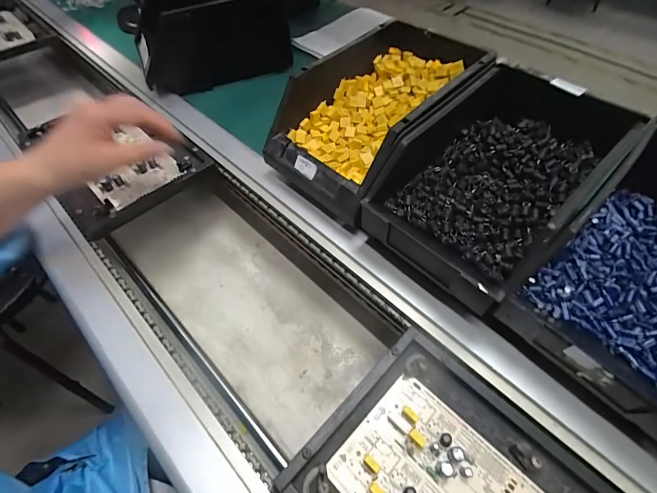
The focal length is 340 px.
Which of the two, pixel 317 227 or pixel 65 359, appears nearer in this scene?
pixel 317 227

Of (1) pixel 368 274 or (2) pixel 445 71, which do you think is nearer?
(1) pixel 368 274

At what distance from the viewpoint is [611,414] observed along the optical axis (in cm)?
27.0

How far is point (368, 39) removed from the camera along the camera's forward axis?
42.4 centimetres

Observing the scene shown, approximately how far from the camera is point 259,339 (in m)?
0.430

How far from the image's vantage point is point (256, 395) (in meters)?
0.391

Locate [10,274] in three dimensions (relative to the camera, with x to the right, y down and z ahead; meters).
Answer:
(-0.654, 0.057, 0.702)

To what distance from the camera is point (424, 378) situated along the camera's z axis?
29.6 centimetres

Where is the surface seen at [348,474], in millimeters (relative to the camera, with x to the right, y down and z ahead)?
(15, 172, 257)

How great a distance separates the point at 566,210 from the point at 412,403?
192mm

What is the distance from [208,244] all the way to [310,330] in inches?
8.38

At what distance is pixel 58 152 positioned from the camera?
313mm

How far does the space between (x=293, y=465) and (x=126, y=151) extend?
0.316m

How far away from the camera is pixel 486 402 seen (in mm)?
283

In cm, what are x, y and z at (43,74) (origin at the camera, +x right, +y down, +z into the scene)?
(-71.2, -43.1, 85.4)

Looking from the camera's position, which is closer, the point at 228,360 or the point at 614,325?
the point at 614,325

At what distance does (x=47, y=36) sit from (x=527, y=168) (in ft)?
2.949

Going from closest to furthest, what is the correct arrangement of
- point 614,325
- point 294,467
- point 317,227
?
point 294,467 < point 614,325 < point 317,227

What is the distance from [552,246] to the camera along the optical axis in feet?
0.814

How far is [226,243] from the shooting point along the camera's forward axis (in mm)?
522

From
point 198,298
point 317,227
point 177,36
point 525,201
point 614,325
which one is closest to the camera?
point 614,325

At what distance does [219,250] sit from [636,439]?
49.3 centimetres

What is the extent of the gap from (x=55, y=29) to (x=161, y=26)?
1.013 ft
